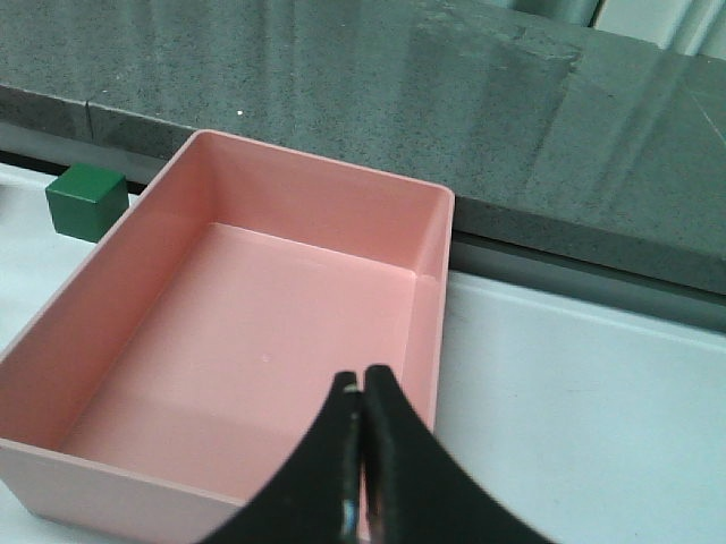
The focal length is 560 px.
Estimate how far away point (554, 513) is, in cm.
40.0
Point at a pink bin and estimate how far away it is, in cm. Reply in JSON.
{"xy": [268, 269], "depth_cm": 52.5}
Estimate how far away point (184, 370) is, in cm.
42.8
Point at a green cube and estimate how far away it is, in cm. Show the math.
Position in the image: (89, 197)
Endpoints: (77, 237), (94, 167)
Size in the image = √((94 - 77)² + (237 - 167)²) = 72 px
Physical size ≈ 6.7 cm
Depth = focal length × physical size / size in the image = 560 × 6.7 / 72 = 52.1 cm
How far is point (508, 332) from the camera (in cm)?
52.6
